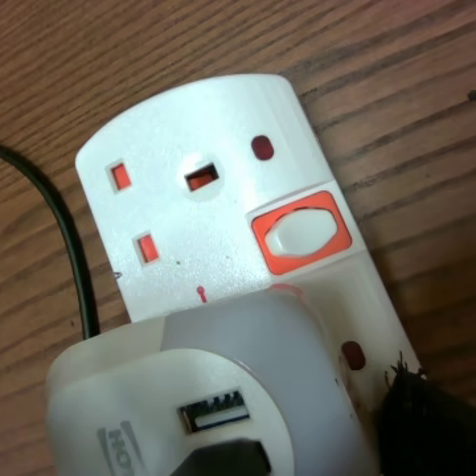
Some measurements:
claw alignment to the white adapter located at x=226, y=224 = Right: 0.012 meters; up: 0.028 meters.
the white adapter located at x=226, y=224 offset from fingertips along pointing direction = 0.031 meters.
